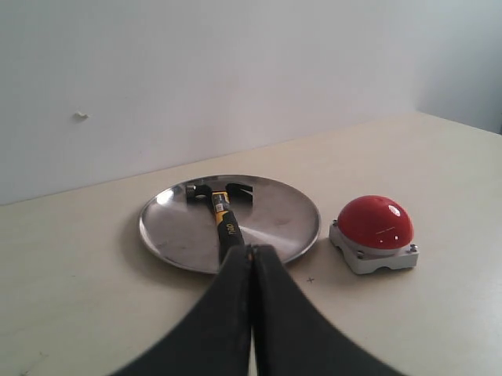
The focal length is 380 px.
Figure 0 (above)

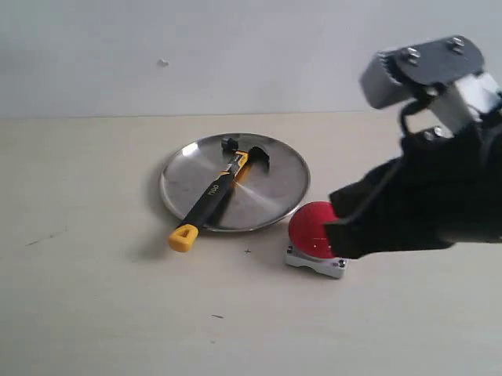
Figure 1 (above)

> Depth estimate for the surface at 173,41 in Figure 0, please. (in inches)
26.0
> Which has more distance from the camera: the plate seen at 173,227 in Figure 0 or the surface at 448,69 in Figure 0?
surface at 448,69 in Figure 0
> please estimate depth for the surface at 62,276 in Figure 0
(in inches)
18.6
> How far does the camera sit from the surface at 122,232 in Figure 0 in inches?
22.0
